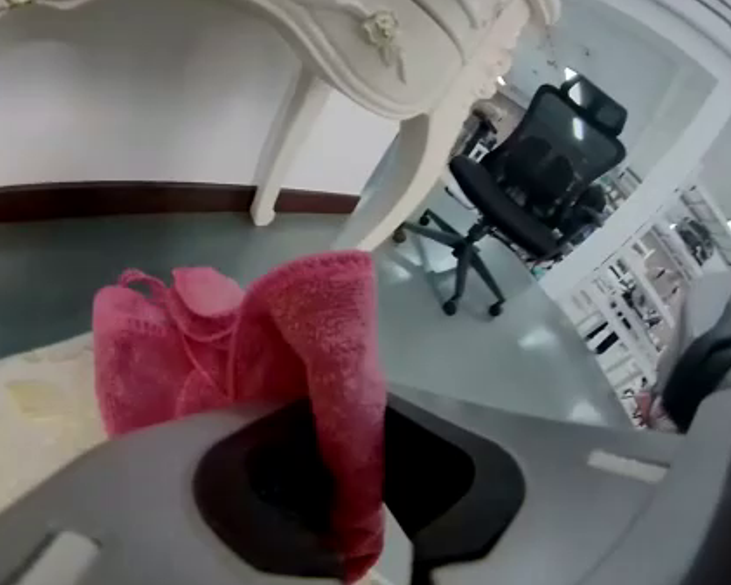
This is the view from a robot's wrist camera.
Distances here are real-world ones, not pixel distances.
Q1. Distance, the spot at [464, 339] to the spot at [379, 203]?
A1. 79.6 cm

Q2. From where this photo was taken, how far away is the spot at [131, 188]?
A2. 46.5 cm

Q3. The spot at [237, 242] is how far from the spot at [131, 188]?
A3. 31.4 cm

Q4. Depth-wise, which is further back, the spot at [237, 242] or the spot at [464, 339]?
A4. the spot at [464, 339]

